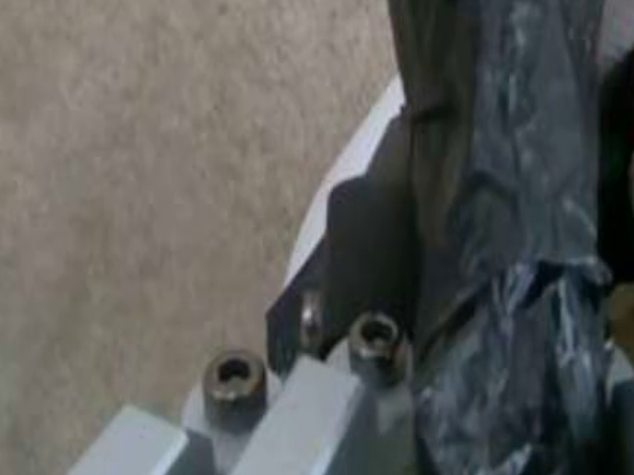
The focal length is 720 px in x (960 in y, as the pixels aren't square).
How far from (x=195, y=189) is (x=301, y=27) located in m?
0.117

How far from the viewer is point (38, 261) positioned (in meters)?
0.398

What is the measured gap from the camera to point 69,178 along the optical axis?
41.5 centimetres

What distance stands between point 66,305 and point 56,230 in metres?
0.032

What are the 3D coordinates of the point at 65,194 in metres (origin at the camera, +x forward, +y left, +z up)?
(0.412, 0.140, 0.019)

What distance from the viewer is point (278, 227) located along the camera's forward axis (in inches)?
17.29

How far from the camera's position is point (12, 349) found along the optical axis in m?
0.384

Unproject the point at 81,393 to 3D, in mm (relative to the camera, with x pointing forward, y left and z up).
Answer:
(387, 121, -60)

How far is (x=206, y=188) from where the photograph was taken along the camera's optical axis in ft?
1.426

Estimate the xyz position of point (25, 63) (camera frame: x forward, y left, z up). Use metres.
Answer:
(0.425, 0.168, 0.076)

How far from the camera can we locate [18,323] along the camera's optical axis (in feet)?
1.274

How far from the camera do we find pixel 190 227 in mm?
426

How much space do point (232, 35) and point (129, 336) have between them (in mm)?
160

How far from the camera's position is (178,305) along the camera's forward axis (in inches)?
16.22

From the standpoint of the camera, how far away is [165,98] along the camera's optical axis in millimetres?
442
